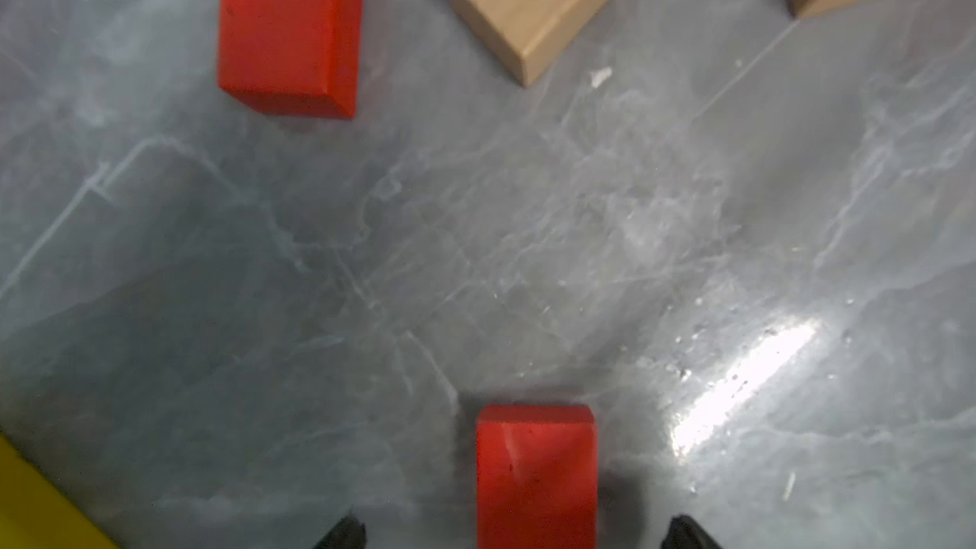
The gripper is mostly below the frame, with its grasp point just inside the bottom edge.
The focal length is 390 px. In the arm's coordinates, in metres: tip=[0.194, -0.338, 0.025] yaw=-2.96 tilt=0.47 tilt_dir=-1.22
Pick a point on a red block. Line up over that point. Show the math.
Red block: pixel (536, 526)
Going straight down, the gripper lands at: (524, 535)
Error right in the picture ≈ 0.003 m
Error up in the picture ≈ 0.004 m
Picture right, in the arm's axes = (cos(yaw), sin(yaw)) = (cos(-2.96), sin(-2.96)) = (-0.984, -0.181)
Picture up, in the arm's axes = (-sin(yaw), cos(yaw)) = (0.181, -0.984)
Move = error right × picture right + error up × picture up = 0.003 × (-0.984, -0.181) + 0.004 × (0.181, -0.984) = (-0.002, -0.004) m
New position = tip + move = (0.194, -0.338) + (-0.002, -0.004) = (0.192, -0.342) m
Distance to move = √((-0.002)² + (-0.004)²) = 0.004 m
Lined up before the move (within 0.02 m)? 0.004 < 0.02, so yes
